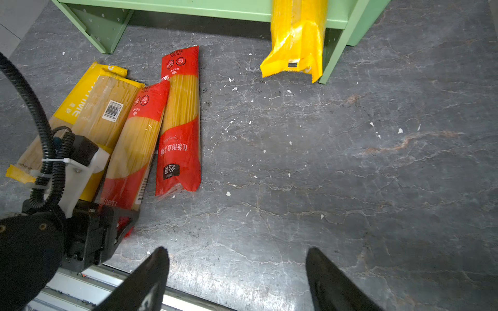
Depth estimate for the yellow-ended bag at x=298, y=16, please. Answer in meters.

I'd estimate 0.183 meters.

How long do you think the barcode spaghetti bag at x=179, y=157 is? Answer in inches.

10.6 inches.

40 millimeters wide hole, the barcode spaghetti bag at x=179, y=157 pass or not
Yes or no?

No.

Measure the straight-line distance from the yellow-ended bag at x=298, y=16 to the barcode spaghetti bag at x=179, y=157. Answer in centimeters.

Looks like 24.0 centimeters.

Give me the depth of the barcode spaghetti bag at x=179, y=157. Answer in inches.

Its depth is about 11.5 inches.

